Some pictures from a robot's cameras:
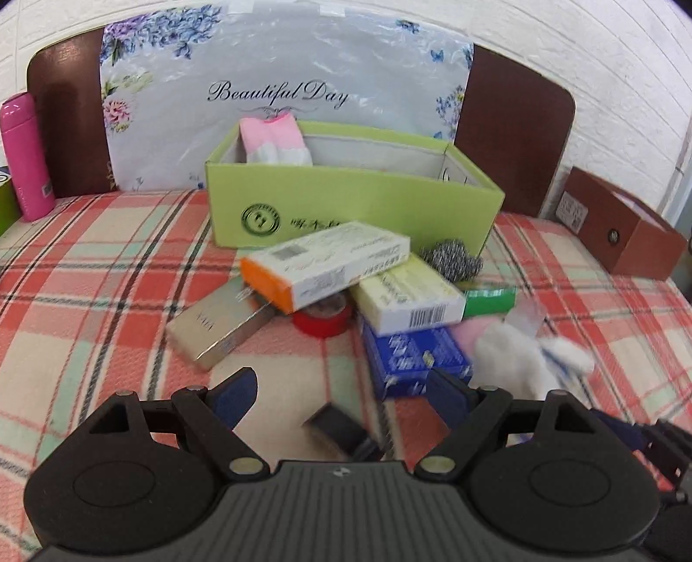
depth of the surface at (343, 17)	29.0 centimeters
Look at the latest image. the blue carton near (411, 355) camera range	19.0 centimeters
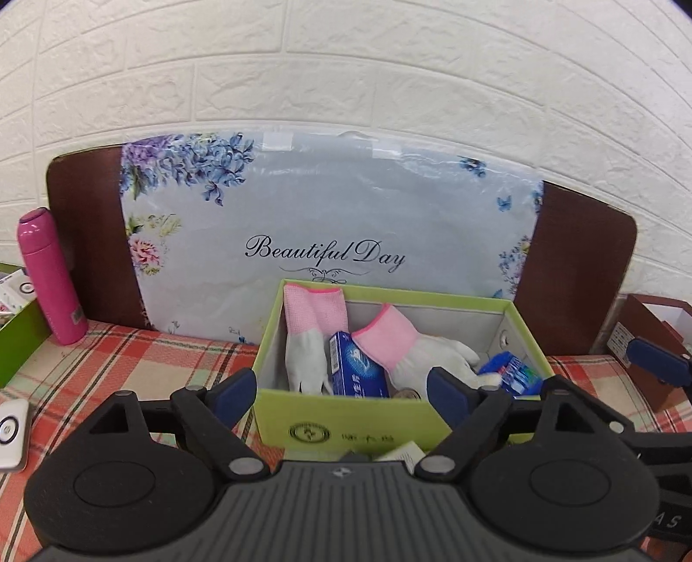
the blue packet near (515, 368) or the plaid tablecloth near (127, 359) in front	The blue packet
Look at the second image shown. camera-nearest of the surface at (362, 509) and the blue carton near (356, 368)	The surface at (362, 509)
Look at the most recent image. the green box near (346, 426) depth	24.8 centimeters
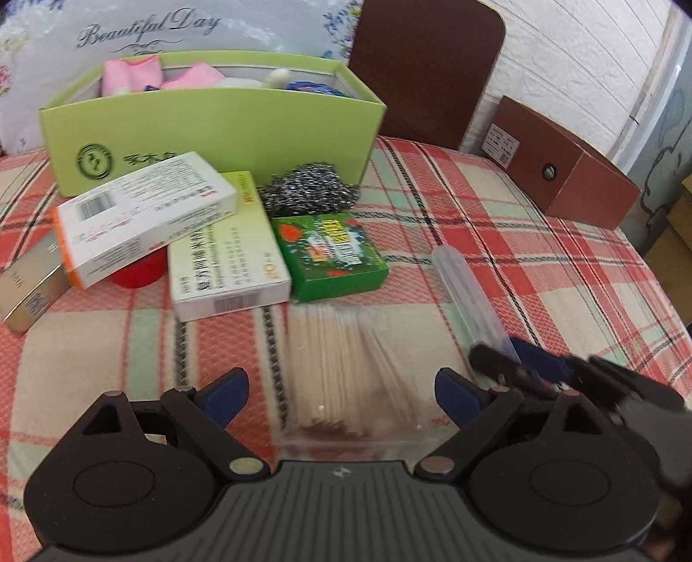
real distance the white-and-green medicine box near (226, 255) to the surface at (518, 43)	52.5 centimeters
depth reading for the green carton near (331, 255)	20.3 centimeters
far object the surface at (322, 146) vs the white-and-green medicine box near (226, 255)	The surface at (322, 146)
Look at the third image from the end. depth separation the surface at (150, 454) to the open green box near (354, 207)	22.9 centimeters
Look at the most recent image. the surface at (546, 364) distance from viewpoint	17.7 centimeters
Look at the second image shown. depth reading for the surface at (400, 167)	30.8 centimeters
